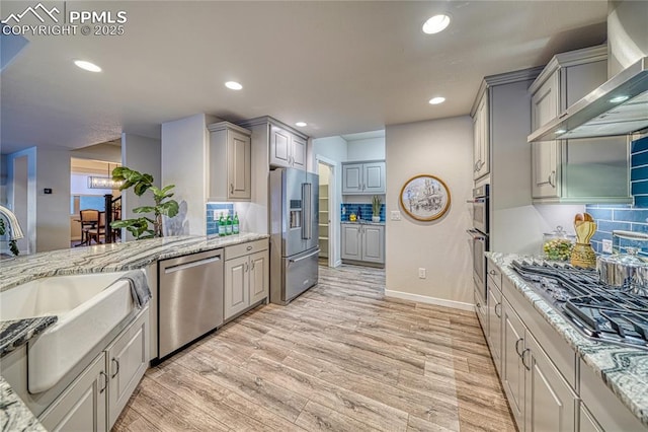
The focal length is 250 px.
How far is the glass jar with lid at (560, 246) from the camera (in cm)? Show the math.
Endpoints: (558, 225), (558, 261)
Real span ≈ 26.7 cm
Span in the image = 261 - 225 = 36 px
Depth = focal length * real span / span in the image = 250 * 26.7 / 36 = 185.4 cm
